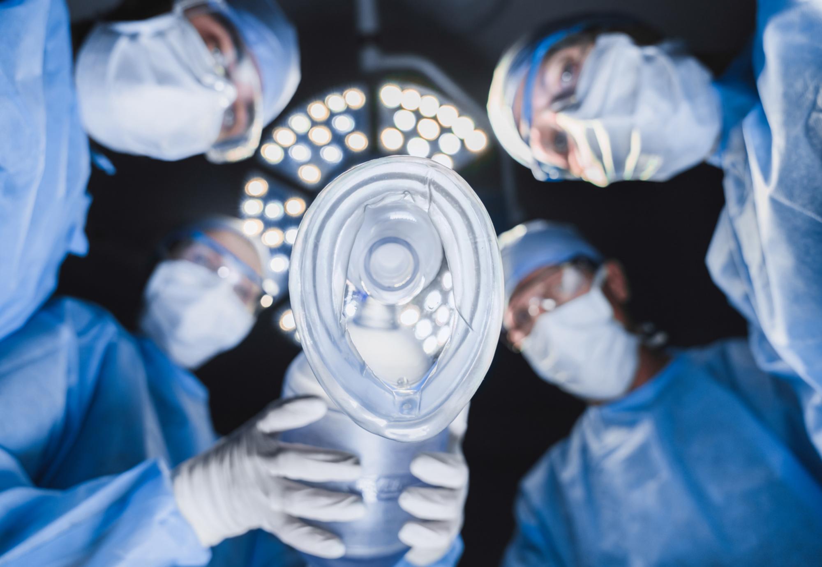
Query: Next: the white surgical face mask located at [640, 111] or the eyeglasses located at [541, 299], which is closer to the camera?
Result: the white surgical face mask
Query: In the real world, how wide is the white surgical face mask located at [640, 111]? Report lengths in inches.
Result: around 5.7 in
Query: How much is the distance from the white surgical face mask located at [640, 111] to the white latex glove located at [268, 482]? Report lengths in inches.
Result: around 17.1 in
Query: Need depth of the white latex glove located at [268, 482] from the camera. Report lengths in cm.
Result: around 46.1 cm
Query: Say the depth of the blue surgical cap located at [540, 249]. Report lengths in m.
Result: around 0.702 m
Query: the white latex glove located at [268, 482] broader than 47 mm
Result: yes
